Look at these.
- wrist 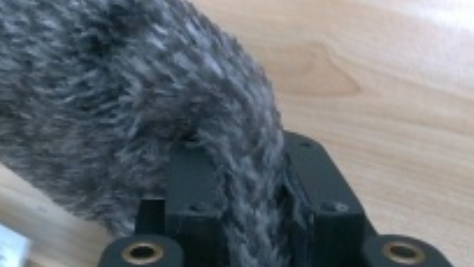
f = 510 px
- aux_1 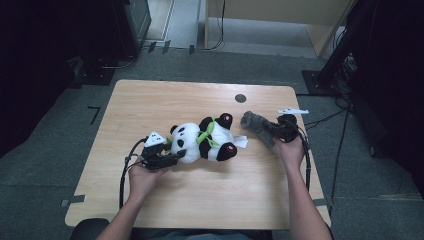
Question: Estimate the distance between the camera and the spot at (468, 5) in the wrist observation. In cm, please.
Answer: approx. 21 centimetres

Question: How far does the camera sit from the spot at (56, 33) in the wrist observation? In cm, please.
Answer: approx. 10 centimetres

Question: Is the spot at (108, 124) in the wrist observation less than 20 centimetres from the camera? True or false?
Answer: true

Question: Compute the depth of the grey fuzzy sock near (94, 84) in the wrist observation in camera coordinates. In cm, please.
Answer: approx. 10 centimetres

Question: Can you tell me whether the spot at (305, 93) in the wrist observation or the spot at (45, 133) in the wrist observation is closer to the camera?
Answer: the spot at (45, 133) in the wrist observation

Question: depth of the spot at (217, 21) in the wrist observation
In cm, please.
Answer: approx. 21 centimetres

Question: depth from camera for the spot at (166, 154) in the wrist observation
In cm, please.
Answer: approx. 10 centimetres

